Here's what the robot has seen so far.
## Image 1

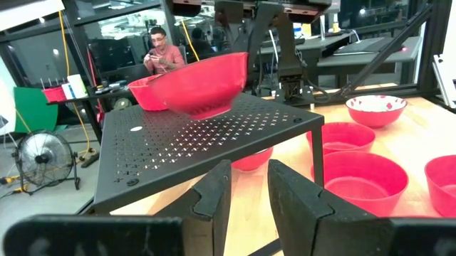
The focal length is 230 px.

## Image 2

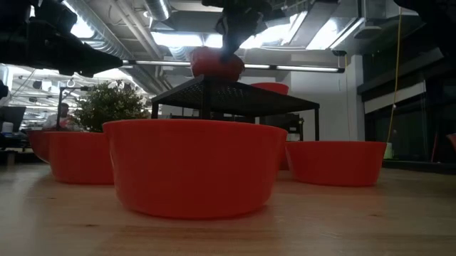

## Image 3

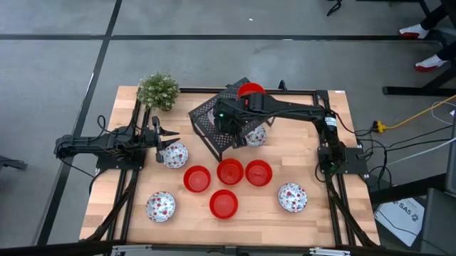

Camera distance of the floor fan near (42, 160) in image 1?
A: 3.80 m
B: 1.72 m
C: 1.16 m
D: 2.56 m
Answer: B
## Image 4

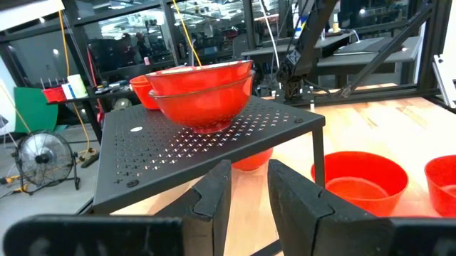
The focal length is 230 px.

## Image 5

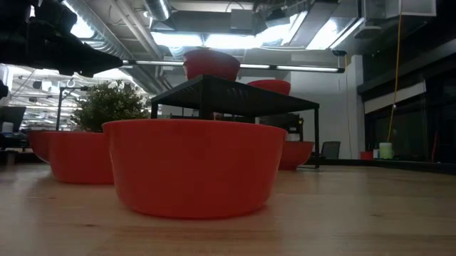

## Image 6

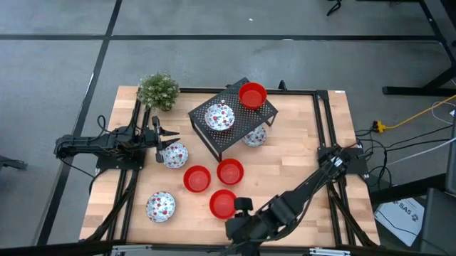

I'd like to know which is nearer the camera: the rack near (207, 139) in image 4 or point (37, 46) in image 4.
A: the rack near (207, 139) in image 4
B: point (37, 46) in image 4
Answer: A
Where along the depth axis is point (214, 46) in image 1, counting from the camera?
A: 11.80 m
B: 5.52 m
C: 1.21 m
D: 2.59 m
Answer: D
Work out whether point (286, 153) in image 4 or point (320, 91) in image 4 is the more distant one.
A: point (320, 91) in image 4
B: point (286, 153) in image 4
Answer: A
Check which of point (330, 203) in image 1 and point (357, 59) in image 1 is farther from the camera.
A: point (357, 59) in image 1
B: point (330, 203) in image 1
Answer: A
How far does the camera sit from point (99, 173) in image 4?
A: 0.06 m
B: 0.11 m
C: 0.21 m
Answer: C
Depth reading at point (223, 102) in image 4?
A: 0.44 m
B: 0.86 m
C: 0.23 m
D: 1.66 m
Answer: C
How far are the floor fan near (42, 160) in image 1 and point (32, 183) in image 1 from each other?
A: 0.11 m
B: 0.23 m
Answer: B
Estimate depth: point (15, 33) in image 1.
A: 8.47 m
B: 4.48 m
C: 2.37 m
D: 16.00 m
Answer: C
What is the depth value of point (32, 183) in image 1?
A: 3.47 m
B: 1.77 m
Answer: B
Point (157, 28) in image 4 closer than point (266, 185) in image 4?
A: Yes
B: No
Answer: B
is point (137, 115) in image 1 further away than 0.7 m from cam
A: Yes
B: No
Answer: B
